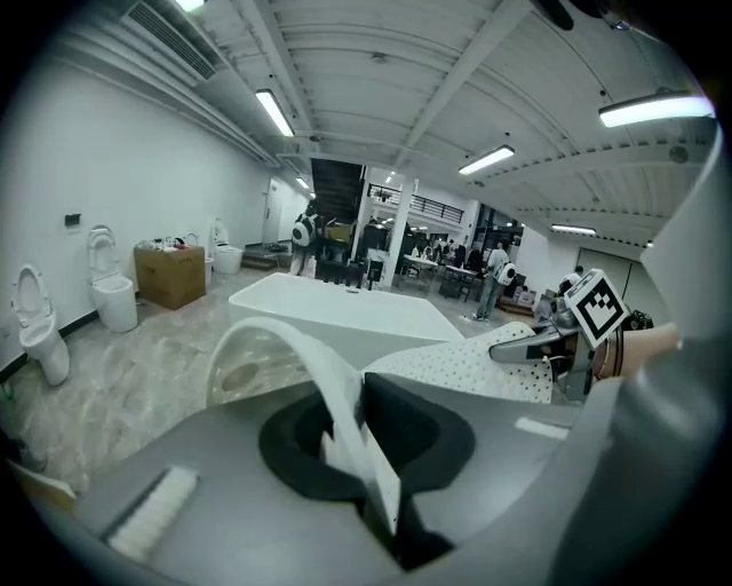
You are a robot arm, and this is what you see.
Prompt: the camera and the bathtub located at <333, 321> less than 2 m apart? True or false?
Response: true

Prompt: In this picture, how far from the camera is the spot at <299, 152>?
Response: 3.2 m

Prompt: I'd like to know which is nearer the camera: the spot at <264, 286> or the spot at <329, 148>.
Response: the spot at <264, 286>

Prompt: Depth reading at the spot at <406, 189>?
Response: 3.5 m

Prompt: How far is the bathtub located at <333, 321> located from the spot at <460, 319>?
Response: 3.0 m

